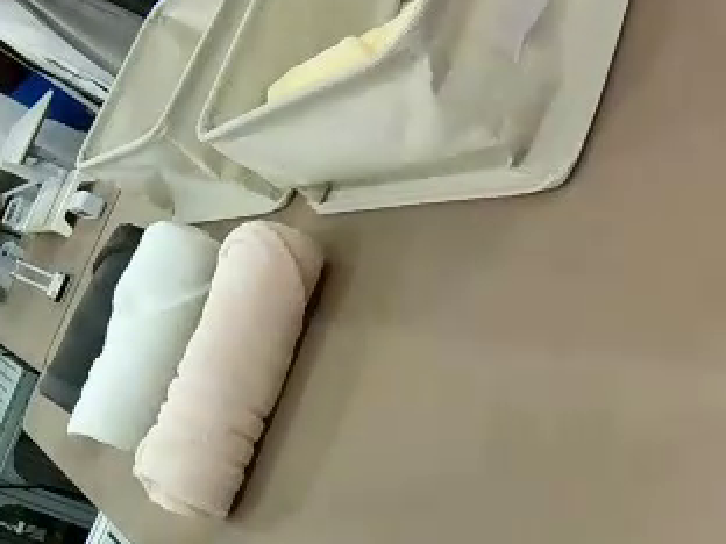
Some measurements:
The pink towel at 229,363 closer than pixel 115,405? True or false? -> true
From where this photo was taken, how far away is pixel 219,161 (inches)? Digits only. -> 27.5
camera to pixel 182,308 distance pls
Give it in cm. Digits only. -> 72.0
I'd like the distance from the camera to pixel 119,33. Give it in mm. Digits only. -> 2124
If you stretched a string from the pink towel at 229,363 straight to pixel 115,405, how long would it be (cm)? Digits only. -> 19.2
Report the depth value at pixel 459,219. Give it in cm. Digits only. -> 52.3
